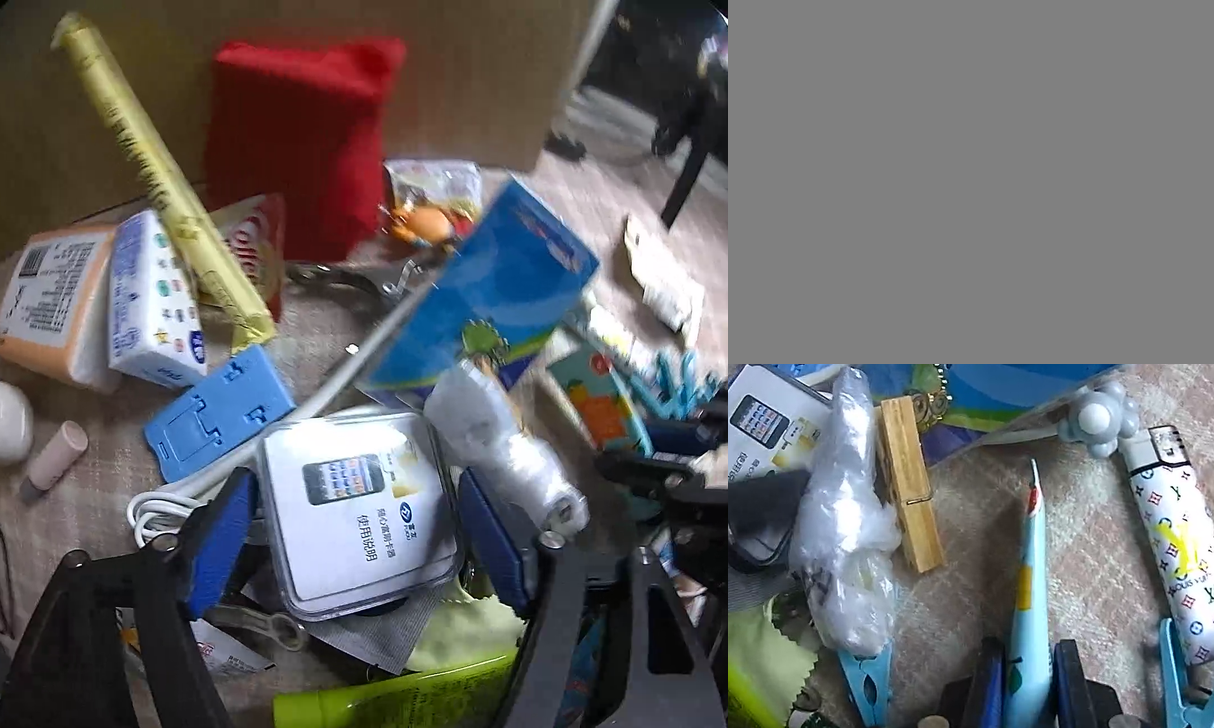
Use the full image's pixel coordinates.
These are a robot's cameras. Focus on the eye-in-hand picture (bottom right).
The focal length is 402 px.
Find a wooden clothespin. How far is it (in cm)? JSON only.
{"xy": [908, 484], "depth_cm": 11.9}
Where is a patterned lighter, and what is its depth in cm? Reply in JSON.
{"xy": [1184, 543], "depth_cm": 12.1}
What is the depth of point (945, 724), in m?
0.077
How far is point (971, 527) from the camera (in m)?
0.142
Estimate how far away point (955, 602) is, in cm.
13.9
